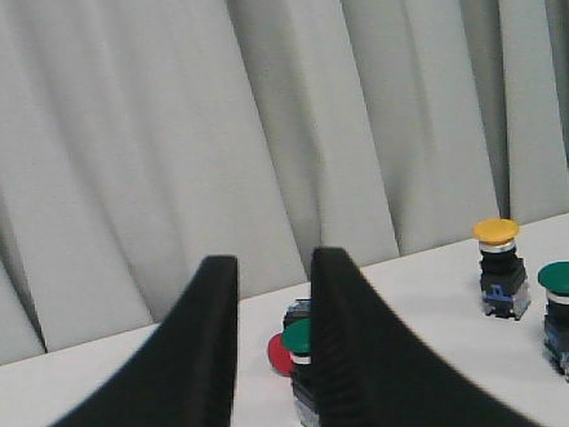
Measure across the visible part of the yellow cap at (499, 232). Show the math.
Actual size ≈ 3.5 cm
Endpoints: (474, 232), (518, 232)
Size in pixels = 518 - 474 = 44 px
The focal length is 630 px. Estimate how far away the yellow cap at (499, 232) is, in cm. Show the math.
Distance from the camera = focal length · actual size / size in pixels = 630 · 3.5 / 44 = 50.1 cm
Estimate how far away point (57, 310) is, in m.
0.66
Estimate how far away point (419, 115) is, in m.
0.66
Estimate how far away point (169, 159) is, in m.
0.63
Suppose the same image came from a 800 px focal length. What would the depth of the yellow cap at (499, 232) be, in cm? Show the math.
Distance from the camera = focal length · actual size / size in pixels = 800 · 3.5 / 44 = 63.6 cm
